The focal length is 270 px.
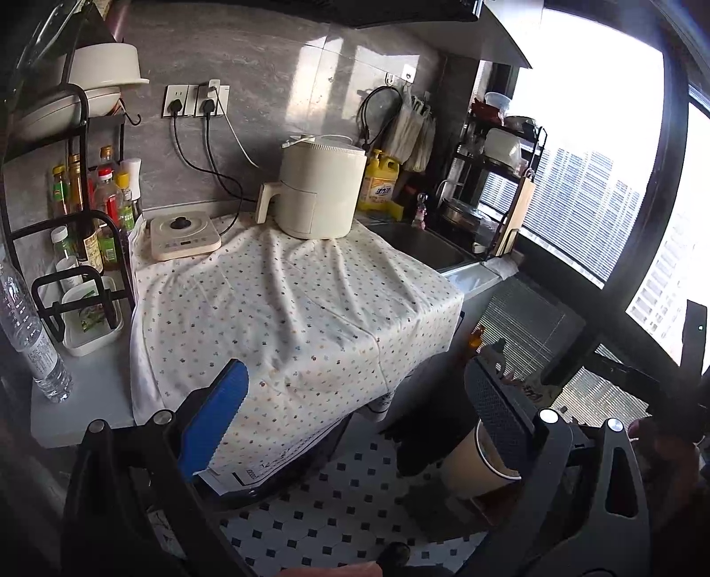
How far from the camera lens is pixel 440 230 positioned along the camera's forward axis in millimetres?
1019

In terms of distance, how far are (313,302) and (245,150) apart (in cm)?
51.4

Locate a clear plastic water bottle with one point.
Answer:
(31, 337)

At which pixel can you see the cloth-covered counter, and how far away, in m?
(289, 311), 0.461 m

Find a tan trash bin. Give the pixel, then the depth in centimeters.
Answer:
[466,462], 57.7 centimeters

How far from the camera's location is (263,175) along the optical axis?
0.766 meters

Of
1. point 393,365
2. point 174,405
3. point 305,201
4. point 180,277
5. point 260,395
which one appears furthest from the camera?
point 305,201

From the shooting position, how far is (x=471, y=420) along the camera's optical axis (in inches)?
45.93

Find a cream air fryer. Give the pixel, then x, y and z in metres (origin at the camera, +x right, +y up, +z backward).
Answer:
(320, 191), at (-0.084, 0.227, -0.639)

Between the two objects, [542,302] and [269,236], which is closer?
[269,236]

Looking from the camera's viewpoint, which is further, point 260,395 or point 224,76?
point 224,76

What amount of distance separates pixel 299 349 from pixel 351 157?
475 millimetres

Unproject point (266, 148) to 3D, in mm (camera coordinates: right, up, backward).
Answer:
(-263, 408, -719)

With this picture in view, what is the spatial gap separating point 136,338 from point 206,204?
0.517 metres

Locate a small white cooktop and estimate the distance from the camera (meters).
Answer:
(182,233), 0.556 meters

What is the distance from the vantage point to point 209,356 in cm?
34.6

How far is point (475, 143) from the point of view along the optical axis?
0.887m

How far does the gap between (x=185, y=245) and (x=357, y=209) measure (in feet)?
2.224

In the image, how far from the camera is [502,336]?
112.2cm

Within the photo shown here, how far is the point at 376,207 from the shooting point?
1035 mm

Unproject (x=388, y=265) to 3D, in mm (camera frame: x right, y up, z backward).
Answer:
(86, 47, -674)

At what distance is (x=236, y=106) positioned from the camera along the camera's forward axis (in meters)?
0.581
